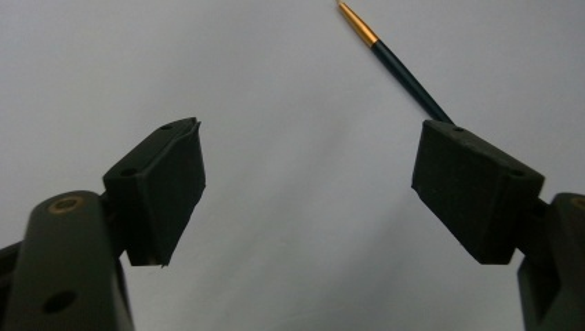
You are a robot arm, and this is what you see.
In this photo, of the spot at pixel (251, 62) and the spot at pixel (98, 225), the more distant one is the spot at pixel (251, 62).
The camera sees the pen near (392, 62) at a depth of 0.186 m.
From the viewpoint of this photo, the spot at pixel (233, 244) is 0.176 m away.
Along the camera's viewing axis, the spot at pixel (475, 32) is 0.190 m out.
